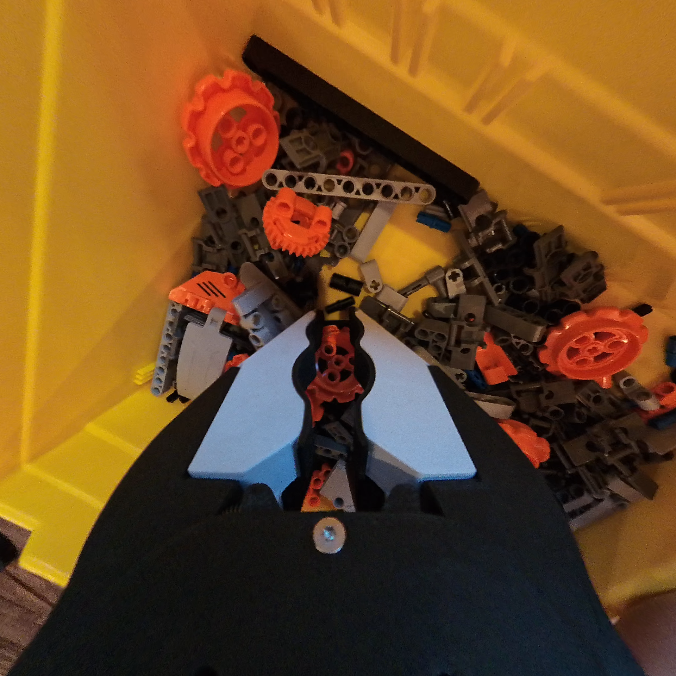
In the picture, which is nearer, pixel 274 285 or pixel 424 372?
pixel 424 372

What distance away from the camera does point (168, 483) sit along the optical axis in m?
0.06

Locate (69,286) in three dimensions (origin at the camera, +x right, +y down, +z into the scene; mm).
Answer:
(-93, -18, 99)

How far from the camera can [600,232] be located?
0.314ft

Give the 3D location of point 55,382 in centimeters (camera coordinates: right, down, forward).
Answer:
(-11.6, 1.8, 11.6)

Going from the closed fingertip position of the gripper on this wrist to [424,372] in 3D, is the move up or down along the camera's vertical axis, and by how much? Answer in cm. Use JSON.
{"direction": "down", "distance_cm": 2.6}

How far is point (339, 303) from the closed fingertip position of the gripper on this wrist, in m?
0.01

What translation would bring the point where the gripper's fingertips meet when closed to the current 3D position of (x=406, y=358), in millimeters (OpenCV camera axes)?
(24, 22, -54)

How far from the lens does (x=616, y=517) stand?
151mm

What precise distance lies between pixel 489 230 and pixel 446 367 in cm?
6.7

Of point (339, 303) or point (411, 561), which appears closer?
point (411, 561)

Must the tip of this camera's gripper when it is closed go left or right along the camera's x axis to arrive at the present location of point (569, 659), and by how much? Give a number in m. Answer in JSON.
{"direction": "right", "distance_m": 0.031}

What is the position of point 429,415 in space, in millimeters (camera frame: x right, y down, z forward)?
(25, 21, 78)

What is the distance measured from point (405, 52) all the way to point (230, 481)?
111 mm

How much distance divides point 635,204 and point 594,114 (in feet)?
0.10

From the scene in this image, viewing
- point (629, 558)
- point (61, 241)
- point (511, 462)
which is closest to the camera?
point (511, 462)

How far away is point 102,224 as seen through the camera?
9.7 centimetres

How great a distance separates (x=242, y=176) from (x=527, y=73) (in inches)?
4.07

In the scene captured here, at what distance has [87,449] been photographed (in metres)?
0.14

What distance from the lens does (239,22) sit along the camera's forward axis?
3.87 inches

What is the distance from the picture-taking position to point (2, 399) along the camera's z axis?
101mm

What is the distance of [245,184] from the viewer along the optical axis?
0.12 metres

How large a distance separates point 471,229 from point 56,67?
138 millimetres

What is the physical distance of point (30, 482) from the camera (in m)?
0.12

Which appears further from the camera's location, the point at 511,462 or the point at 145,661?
the point at 511,462

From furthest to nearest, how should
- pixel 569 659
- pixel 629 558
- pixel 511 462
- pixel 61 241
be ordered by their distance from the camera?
1. pixel 629 558
2. pixel 61 241
3. pixel 511 462
4. pixel 569 659

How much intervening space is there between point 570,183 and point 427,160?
1.94 inches
